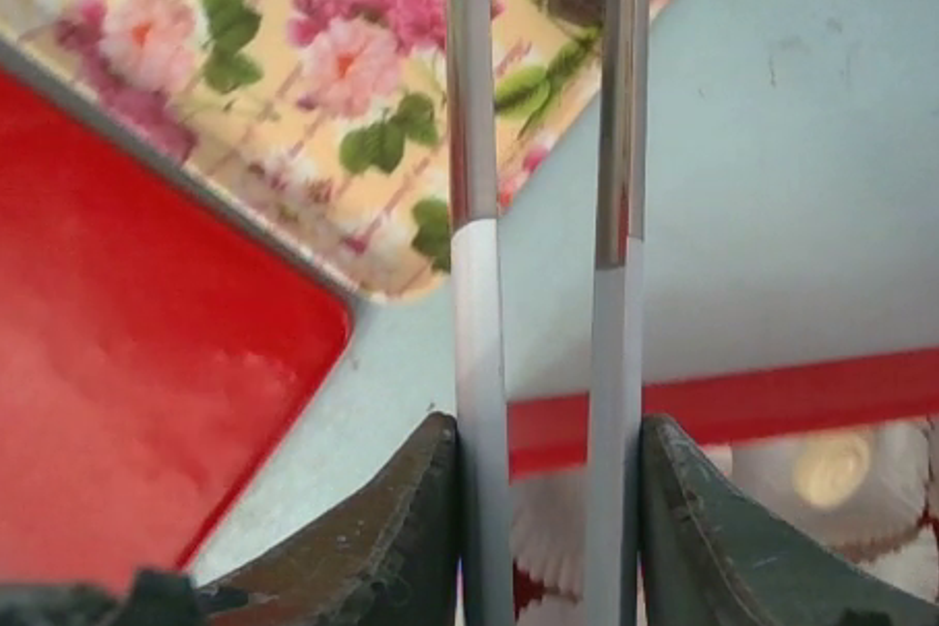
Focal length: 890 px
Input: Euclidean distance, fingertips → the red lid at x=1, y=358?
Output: 24.8 cm
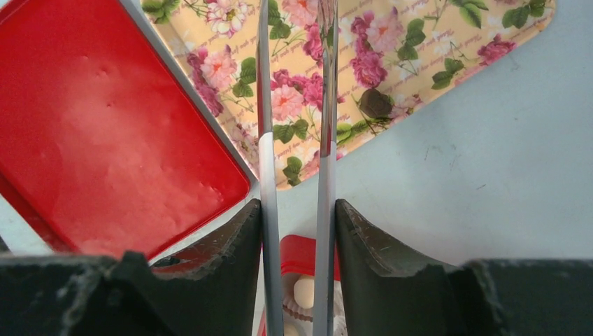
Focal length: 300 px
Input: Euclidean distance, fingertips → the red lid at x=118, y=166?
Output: 22.3 cm
